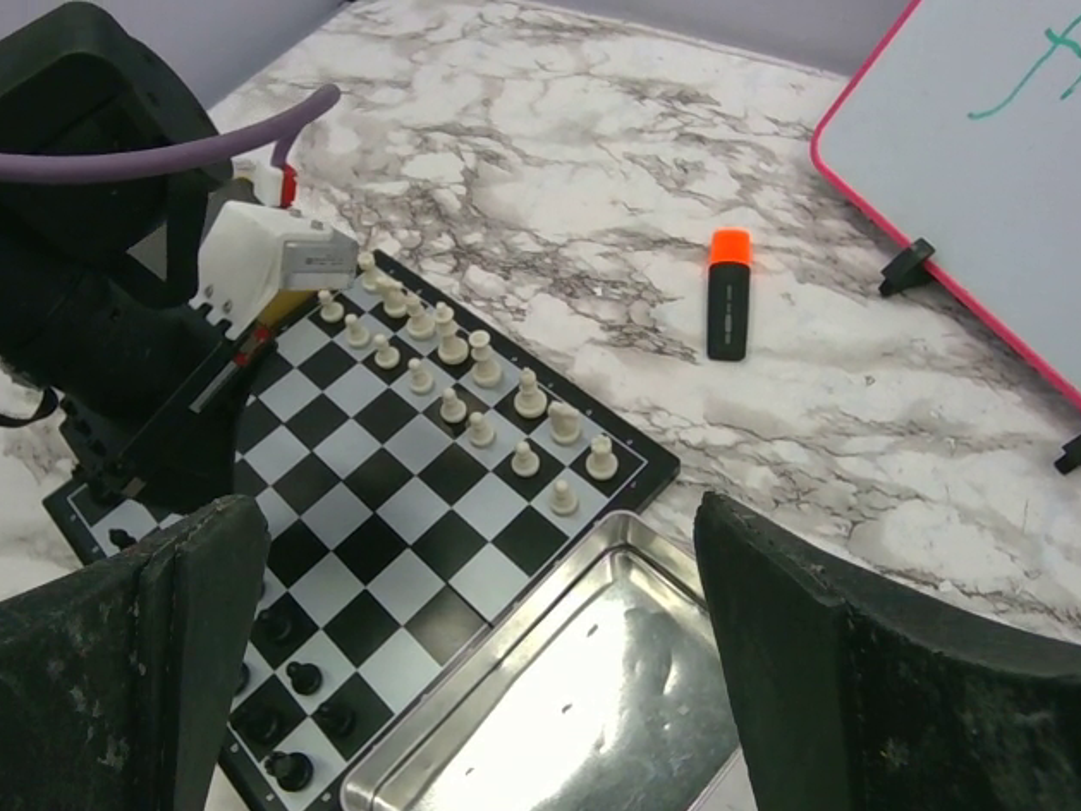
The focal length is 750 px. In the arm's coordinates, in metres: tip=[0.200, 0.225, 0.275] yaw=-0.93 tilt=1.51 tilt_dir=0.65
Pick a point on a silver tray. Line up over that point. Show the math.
Silver tray: at (571, 729)
Spot straight below the gripper: (563, 777)
Gap right in the image ~ 0.005 m
Gap up in the image ~ 0.021 m
Image right, in the arm's axes = (cos(yaw), sin(yaw)) = (cos(-0.93), sin(-0.93)) = (0.598, -0.802)
Image up, in the arm's axes = (-sin(yaw), cos(yaw)) = (0.802, 0.598)
Move = gap right * image right + gap up * image up = 0.005 * (0.598, -0.802) + 0.021 * (0.802, 0.598) = (0.020, 0.009) m
New position = tip + move = (0.200, 0.225) + (0.020, 0.009) = (0.220, 0.234) m
Distance to move = sqrt(0.020**2 + 0.009**2) = 0.022 m
Already lined up (within 0.02 m)? 0.022 >= 0.02, so no
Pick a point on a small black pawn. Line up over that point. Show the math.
Small black pawn: at (287, 765)
Spot straight below the gripper: (563, 777)
Gap right in the image ~ -0.125 m
Gap up in the image ~ 0.002 m
Image right, in the arm's axes = (cos(yaw), sin(yaw)) = (cos(-0.93), sin(-0.93)) = (0.598, -0.802)
Image up, in the arm's axes = (-sin(yaw), cos(yaw)) = (0.802, 0.598)
Move = gap right * image right + gap up * image up = -0.125 * (0.598, -0.802) + 0.002 * (0.802, 0.598) = (-0.073, 0.101) m
New position = tip + move = (0.200, 0.225) + (-0.073, 0.101) = (0.127, 0.326) m
Distance to move = sqrt((-0.073)**2 + 0.101**2) = 0.125 m
Already lined up (within 0.02 m)? 0.125 >= 0.02, so no
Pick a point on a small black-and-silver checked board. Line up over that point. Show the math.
Small black-and-silver checked board: at (415, 531)
Spot straight below the gripper: (563, 777)
Gap right in the image ~ -0.076 m
Gap up in the image ~ 0.126 m
Image right, in the arm's axes = (cos(yaw), sin(yaw)) = (cos(-0.93), sin(-0.93)) = (0.598, -0.802)
Image up, in the arm's axes = (-sin(yaw), cos(yaw)) = (0.802, 0.598)
Move = gap right * image right + gap up * image up = -0.076 * (0.598, -0.802) + 0.126 * (0.802, 0.598) = (0.056, 0.136) m
New position = tip + move = (0.200, 0.225) + (0.056, 0.136) = (0.256, 0.361) m
Distance to move = sqrt(0.056**2 + 0.136**2) = 0.147 m
Already lined up (within 0.02 m)? 0.147 >= 0.02, so no
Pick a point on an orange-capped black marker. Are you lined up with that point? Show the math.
Orange-capped black marker: at (727, 274)
Spot straight below the gripper: (563, 777)
Gap right in the image ~ 0.127 m
Gap up in the image ~ 0.299 m
Image right, in the arm's axes = (cos(yaw), sin(yaw)) = (cos(-0.93), sin(-0.93)) = (0.598, -0.802)
Image up, in the arm's axes = (-sin(yaw), cos(yaw)) = (0.802, 0.598)
Move = gap right * image right + gap up * image up = 0.127 * (0.598, -0.802) + 0.299 * (0.802, 0.598) = (0.316, 0.077) m
New position = tip + move = (0.200, 0.225) + (0.316, 0.077) = (0.516, 0.302) m
Distance to move = sqrt(0.316**2 + 0.077**2) = 0.325 m
Lined up (within 0.02 m)? 0.325 >= 0.02, so no
